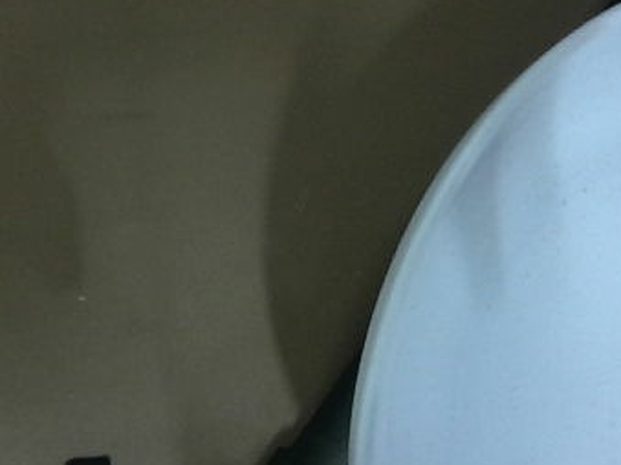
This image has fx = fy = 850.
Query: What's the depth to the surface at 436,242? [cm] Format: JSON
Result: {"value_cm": 18.8}
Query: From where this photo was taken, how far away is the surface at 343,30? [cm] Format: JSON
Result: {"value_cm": 20.0}
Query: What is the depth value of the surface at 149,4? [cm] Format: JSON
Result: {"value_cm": 18.3}
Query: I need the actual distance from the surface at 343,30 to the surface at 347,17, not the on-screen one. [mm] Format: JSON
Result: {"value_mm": 3}
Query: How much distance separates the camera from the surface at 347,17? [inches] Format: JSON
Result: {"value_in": 7.8}
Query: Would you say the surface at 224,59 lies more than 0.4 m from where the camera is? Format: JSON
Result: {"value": false}
